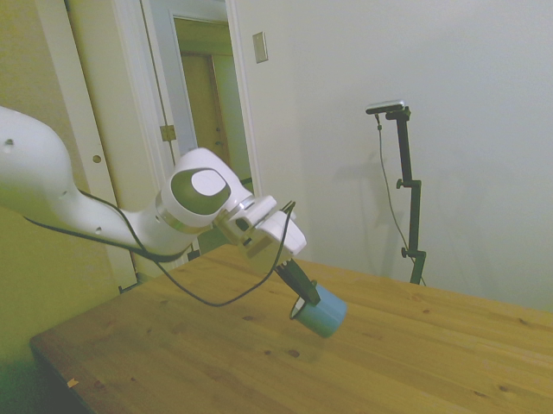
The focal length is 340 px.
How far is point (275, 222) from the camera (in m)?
0.544
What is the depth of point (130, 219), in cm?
55.5
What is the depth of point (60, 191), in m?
0.408
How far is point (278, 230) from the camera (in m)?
0.538
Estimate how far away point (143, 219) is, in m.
0.556
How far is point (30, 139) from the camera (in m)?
0.370
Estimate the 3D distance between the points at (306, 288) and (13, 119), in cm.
48.1
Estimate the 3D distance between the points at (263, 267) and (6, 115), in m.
0.448
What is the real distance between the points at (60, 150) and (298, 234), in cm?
34.1
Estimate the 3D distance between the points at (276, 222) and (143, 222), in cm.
21.5
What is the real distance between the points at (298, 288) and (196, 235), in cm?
21.0
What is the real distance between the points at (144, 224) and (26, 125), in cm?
22.1
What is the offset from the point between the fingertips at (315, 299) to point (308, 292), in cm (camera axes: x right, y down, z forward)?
-1.5, -1.6, -1.3
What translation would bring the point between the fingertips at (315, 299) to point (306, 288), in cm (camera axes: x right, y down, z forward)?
-1.9, -2.4, -1.3
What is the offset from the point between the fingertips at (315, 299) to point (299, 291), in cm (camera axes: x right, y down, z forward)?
-3.0, -1.6, -0.2
